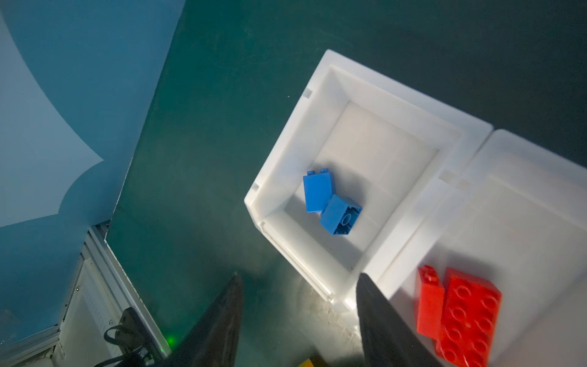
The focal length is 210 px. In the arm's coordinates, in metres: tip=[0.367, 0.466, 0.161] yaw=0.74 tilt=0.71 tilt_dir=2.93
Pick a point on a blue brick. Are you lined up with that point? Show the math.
Blue brick: pixel (341, 213)
Spot straight below the gripper: (351, 233)
Offset right in the image ≈ -0.002 m
Offset up in the image ≈ 0.023 m
Image right, in the arm's axes = (cos(yaw), sin(yaw)) = (cos(0.74), sin(0.74)) = (0.738, 0.674)
Image up, in the arm's axes = (-sin(yaw), cos(yaw)) = (-0.674, 0.738)
Move = offset right × image right + offset up × image up = -0.002 × (0.738, 0.674) + 0.023 × (-0.674, 0.738) = (-0.017, 0.016) m
New position = tip + move = (0.367, 0.466) + (-0.017, 0.016) = (0.350, 0.482) m
Distance to move = √((-0.017)² + 0.016²) = 0.023 m
Lined up (within 0.02 m)? 0.023 ≥ 0.02, so no
